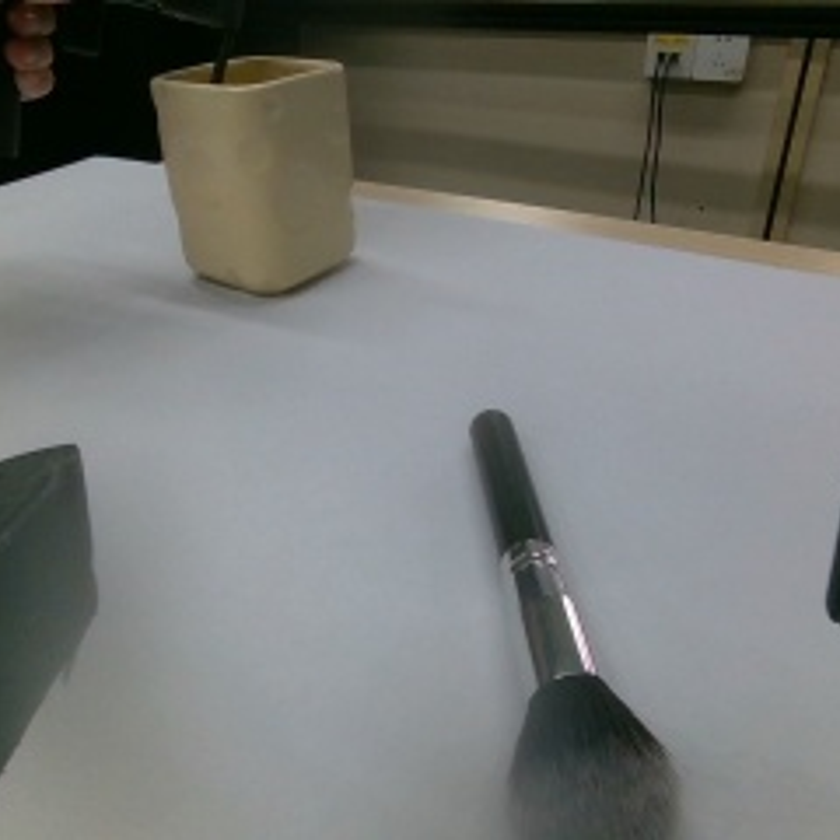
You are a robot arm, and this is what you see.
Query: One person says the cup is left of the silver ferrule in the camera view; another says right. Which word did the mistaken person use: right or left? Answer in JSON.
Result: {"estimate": "right"}
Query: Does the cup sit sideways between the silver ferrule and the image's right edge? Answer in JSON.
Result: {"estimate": "no"}
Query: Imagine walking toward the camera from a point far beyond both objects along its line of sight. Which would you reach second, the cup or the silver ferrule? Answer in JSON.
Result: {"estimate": "the silver ferrule"}
